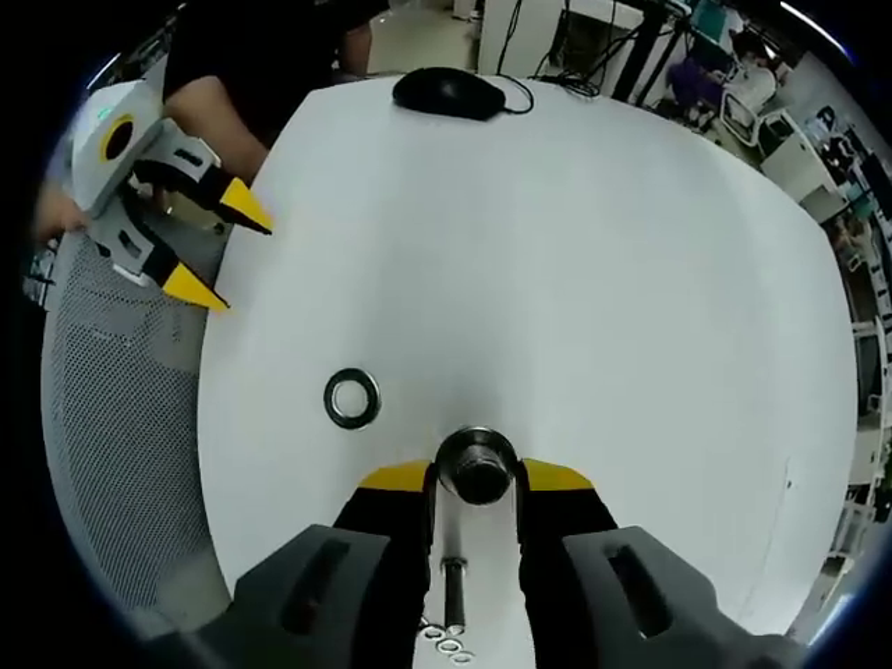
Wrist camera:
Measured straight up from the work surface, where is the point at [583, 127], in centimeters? The point at [583, 127] is 0.0 cm above the work surface.
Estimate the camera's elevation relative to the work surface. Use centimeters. The camera is 16.9 cm above the work surface.
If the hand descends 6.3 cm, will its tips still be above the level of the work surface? no
